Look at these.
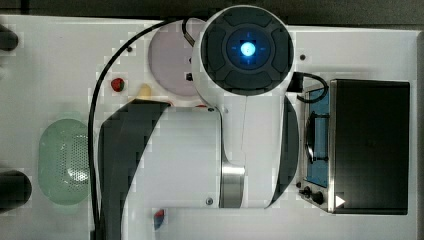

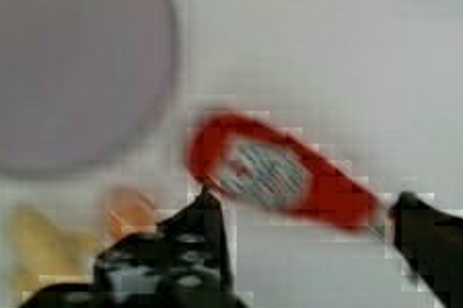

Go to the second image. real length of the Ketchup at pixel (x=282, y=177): 7.1 in
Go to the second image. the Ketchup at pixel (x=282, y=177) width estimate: 2.5 in
